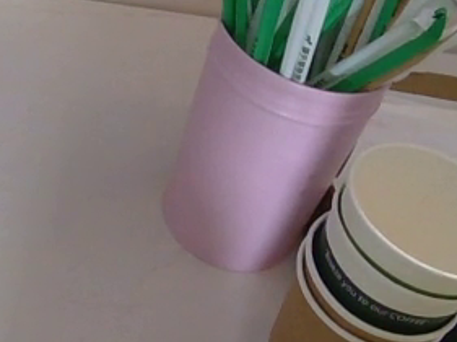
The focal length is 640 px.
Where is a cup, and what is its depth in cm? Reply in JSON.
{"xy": [265, 144], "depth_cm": 36.6}
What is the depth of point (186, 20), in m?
0.641
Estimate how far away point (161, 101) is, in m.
0.551
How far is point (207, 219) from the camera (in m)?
0.428
